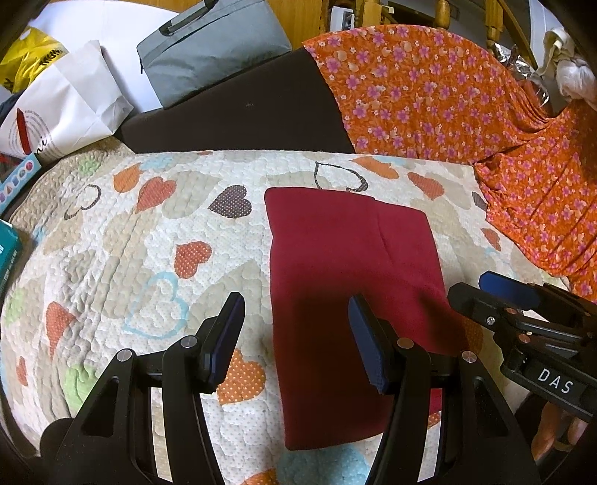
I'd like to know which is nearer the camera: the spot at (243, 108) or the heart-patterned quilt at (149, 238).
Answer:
The heart-patterned quilt
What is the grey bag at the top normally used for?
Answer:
It is normally used for holding and carrying things.
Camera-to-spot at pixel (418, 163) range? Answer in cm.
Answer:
~49.4 centimeters
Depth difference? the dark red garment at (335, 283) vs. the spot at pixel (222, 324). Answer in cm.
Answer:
~10.9 centimeters
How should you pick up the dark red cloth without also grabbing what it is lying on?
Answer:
Pinch only the red fabric gently near an edge, then lift slowly and check that the quilt stays down.
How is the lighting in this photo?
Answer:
Fairly bright, with some shadow on the red cloth.
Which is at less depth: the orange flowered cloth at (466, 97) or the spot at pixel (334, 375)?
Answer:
The spot at pixel (334, 375)
